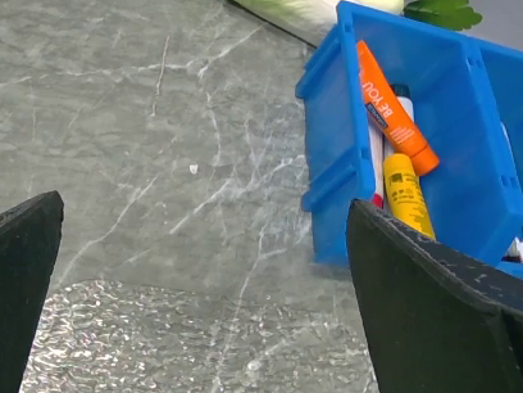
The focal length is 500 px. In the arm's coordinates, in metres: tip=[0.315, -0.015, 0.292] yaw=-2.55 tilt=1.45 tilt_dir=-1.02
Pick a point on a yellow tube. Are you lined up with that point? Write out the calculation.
Yellow tube: at (405, 195)
Where the gripper would land if it went straight down: (96, 360)
Offset right in the picture ~ 0.256 m
Offset up in the picture ~ 0.150 m
Picture right, in the arm's axes = (cos(yaw), sin(yaw)) = (cos(-2.55), sin(-2.55)) = (-0.830, -0.558)
Picture up, in the arm's axes = (-sin(yaw), cos(yaw)) = (0.558, -0.830)
Move = offset right * picture right + offset up * picture up = 0.256 * (-0.830, -0.558) + 0.150 * (0.558, -0.830) = (-0.129, -0.267) m
New position = tip + move = (0.315, -0.015) + (-0.129, -0.267) = (0.186, -0.282) m
Distance to move = sqrt((-0.129)**2 + (-0.267)**2) = 0.297 m
Lined up (within 0.02 m)? 0.297 >= 0.02, so no
